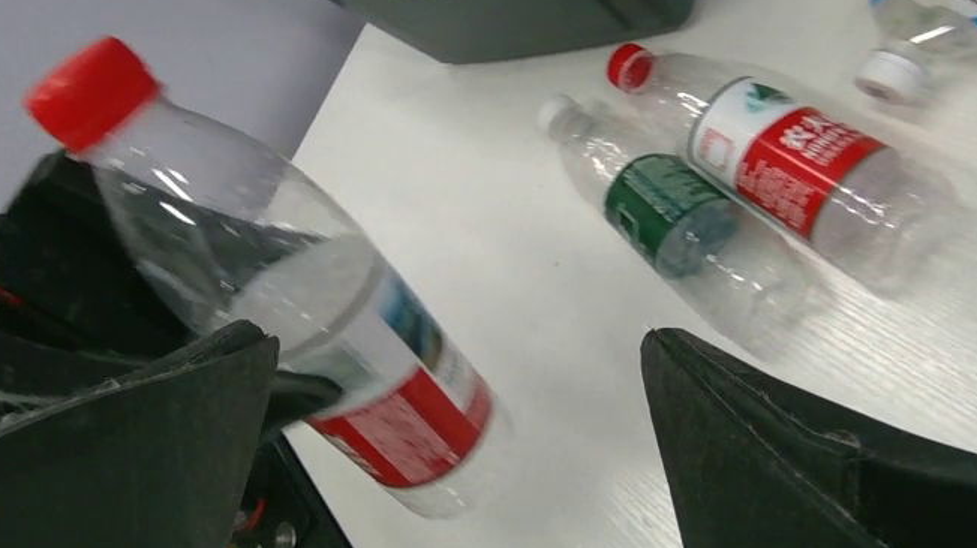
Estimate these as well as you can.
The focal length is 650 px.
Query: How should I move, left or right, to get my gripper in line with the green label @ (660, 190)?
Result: right
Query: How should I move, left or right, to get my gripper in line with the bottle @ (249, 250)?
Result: left
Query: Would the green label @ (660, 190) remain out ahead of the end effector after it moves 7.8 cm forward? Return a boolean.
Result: True
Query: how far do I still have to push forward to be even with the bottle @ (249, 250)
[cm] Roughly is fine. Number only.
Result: 5
